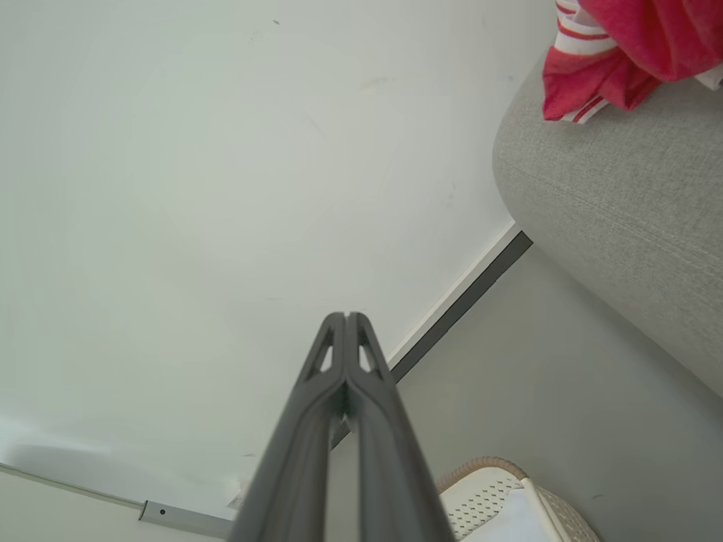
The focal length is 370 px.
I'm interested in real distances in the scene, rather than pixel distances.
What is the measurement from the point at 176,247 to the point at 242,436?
513 mm

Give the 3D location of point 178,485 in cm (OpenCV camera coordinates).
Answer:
(-50.9, 59.4, 94.3)

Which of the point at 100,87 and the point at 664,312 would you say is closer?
the point at 664,312

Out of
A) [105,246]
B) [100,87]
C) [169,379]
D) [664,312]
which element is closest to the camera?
[664,312]

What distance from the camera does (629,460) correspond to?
436 mm

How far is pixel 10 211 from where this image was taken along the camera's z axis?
595 mm

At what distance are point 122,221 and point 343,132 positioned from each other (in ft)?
1.341

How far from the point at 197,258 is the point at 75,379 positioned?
426 mm

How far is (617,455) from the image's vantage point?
1.473 feet

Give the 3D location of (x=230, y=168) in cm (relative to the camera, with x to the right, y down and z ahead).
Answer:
(-21.6, -16.7, 61.2)

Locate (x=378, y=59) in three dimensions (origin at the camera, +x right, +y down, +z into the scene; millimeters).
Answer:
(24, -315, 568)

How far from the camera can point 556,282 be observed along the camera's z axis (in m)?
0.674

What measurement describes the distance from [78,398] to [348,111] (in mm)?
848

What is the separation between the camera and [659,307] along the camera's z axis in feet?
0.745

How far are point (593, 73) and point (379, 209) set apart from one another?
0.453m

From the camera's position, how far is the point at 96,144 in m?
0.571

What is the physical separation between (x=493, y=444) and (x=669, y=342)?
44.1 cm

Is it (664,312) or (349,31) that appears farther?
(349,31)

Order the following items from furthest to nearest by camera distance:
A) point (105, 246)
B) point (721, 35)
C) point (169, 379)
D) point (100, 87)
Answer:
point (169, 379), point (105, 246), point (100, 87), point (721, 35)

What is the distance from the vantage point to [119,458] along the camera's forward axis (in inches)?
34.48

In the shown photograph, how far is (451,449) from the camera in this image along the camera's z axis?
0.675 meters

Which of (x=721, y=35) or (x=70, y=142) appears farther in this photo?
(x=70, y=142)

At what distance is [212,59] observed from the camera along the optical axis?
542mm
